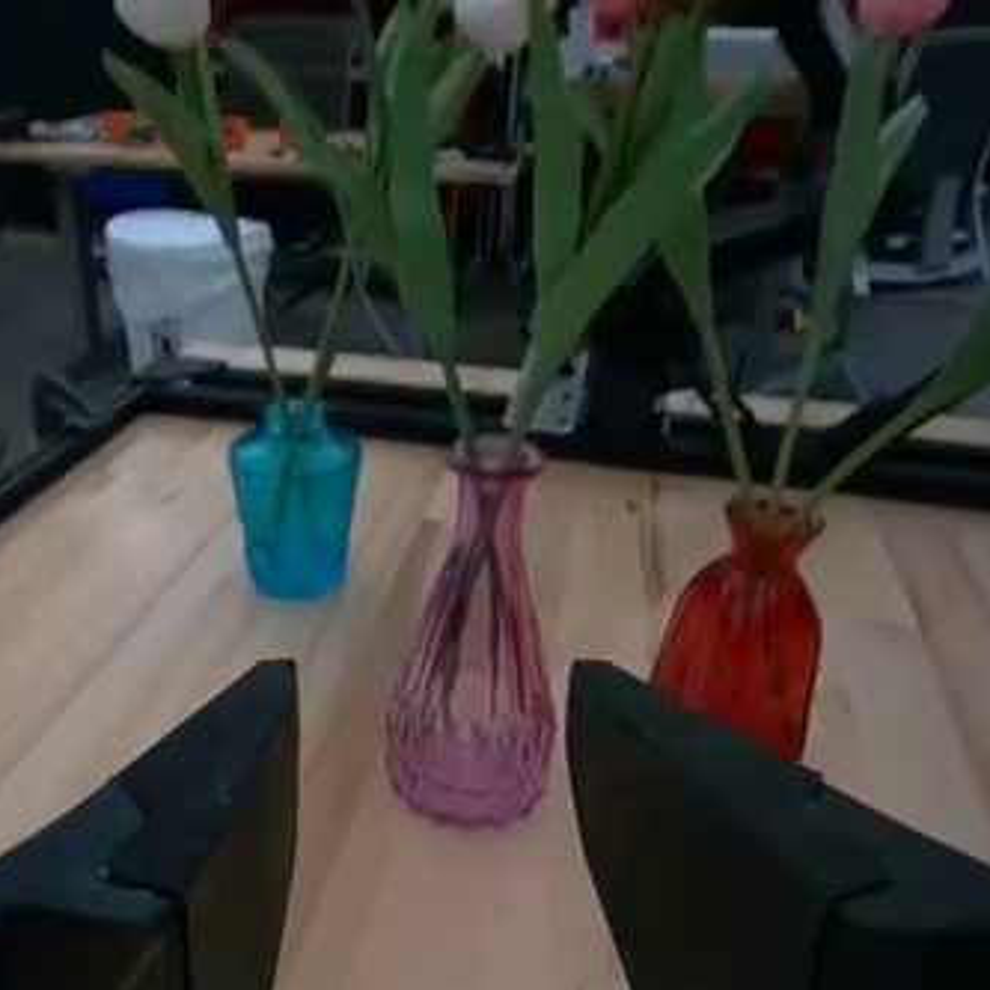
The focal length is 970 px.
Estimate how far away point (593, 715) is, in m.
0.097
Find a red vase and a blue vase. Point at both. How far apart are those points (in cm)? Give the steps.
Red vase: at (738, 664), depth ≈ 37.9 cm
Blue vase: at (295, 456), depth ≈ 49.6 cm
Gap across the image ≈ 20.4 cm
Depth gap = 49.6 - 37.9 = 11.7 cm
Total distance = sqrt(gap across the image^2 + depth gap^2) = sqrt(20.4^2 + 11.7^2) = 23.5 cm
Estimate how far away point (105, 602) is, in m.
0.519
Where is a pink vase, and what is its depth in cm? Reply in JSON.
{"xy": [474, 703], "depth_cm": 36.7}
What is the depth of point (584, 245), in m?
0.271
